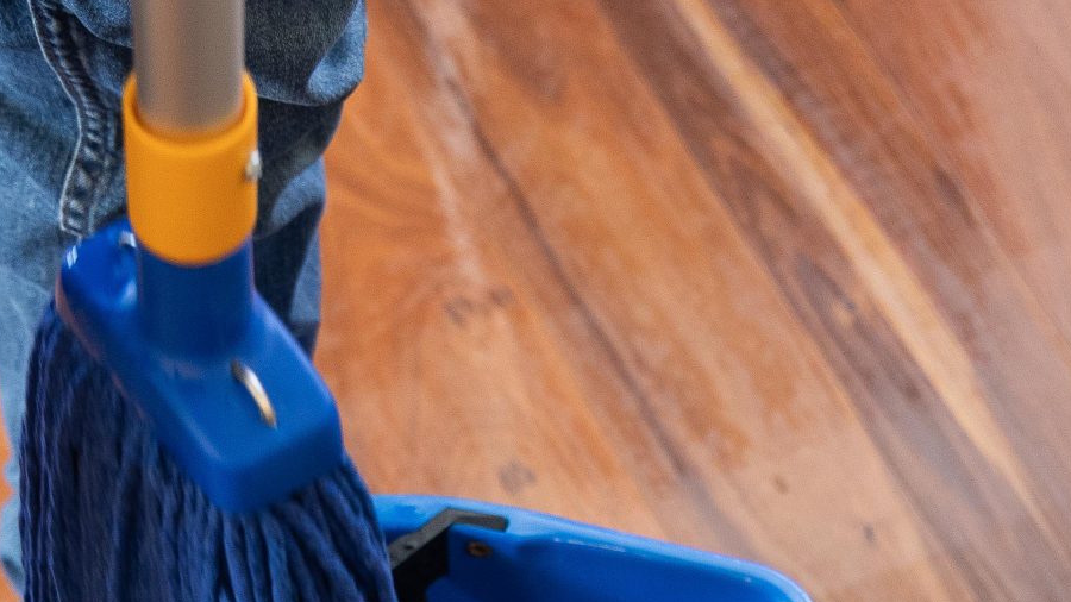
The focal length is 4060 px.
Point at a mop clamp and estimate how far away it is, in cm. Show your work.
Pixel: (202, 365)
Endpoints: (80, 242), (314, 478)
Span in the image = √((314 - 80)² + (478 - 242)²) = 332 px
Physical span ≈ 8.2 cm
Depth = focal length · physical span / span in the image = 4060 · 8.2 / 332 = 100.3 cm
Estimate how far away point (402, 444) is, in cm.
162.5
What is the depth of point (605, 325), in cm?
166.5
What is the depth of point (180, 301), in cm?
98.4
